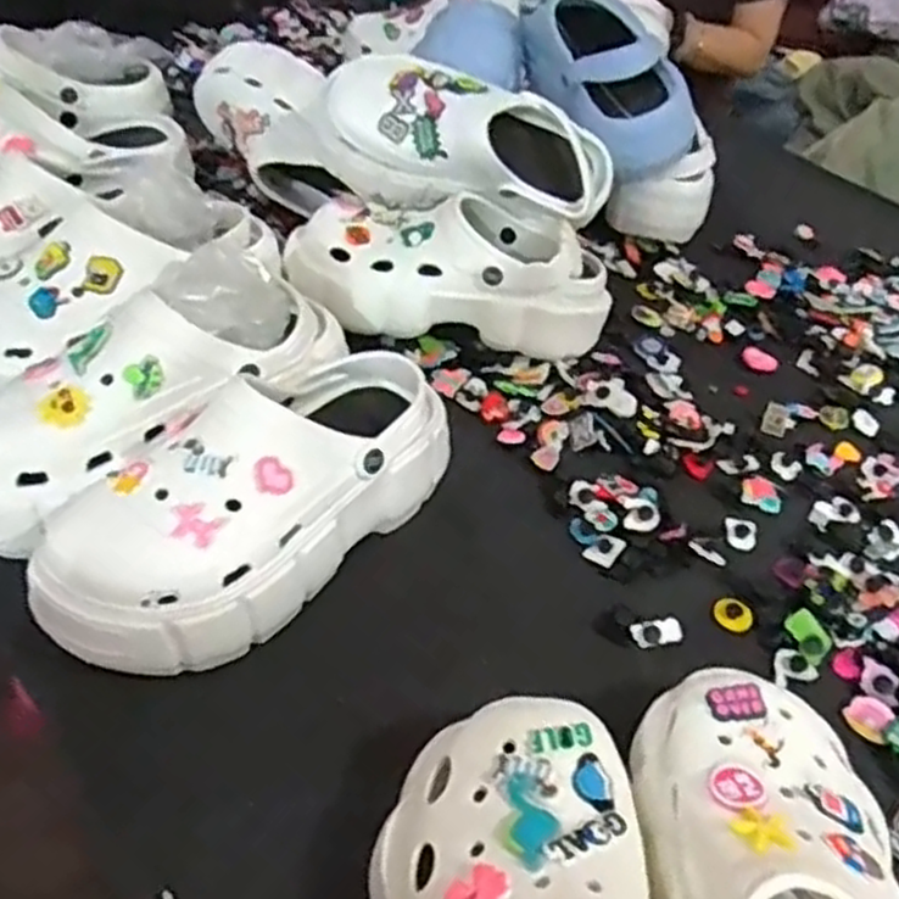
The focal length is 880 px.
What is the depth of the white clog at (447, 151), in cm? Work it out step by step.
Opposite edges: (323, 103), (611, 191)
Physical size ≈ 24.9 cm
Apparent size = sqrt((611 - 323)^2 + (191 - 103)^2) = 301 px
Depth = focal length * physical size / apparent size = 880 * 24.9 / 301 = 72.8 cm
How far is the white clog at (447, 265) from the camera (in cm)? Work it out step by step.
Opposite edges: (282, 248), (611, 295)
Physical size ≈ 27.4 cm
Apparent size = sqrt((611 - 282)^2 + (295 - 248)^2) = 332 px
Depth = focal length * physical size / apparent size = 880 * 27.4 / 332 = 72.6 cm
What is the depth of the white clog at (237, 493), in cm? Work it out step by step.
Opposite edges: (59, 647), (424, 374)
Physical size ≈ 26.8 cm
Apparent size = sqrt((424 - 59)^2 + (647 - 374)^2) = 456 px
Depth = focal length * physical size / apparent size = 880 * 26.8 / 456 = 51.7 cm
